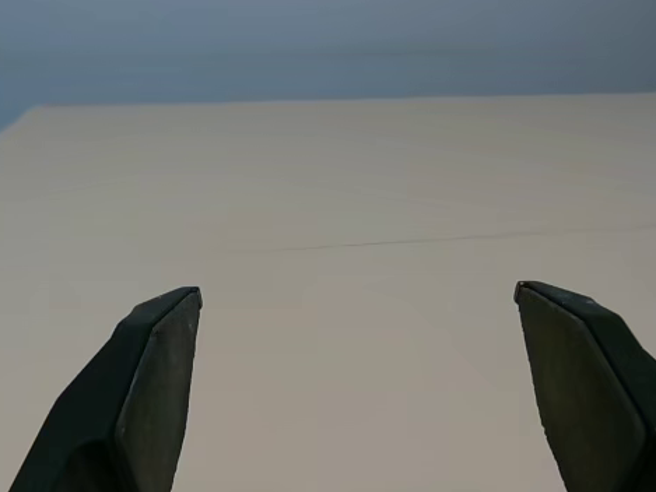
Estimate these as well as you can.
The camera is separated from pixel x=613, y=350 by 0.09 m.
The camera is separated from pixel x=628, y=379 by 0.08 m.
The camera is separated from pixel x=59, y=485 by 0.07 m.
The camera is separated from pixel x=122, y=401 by 0.08 m.
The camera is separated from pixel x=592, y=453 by 0.09 m.
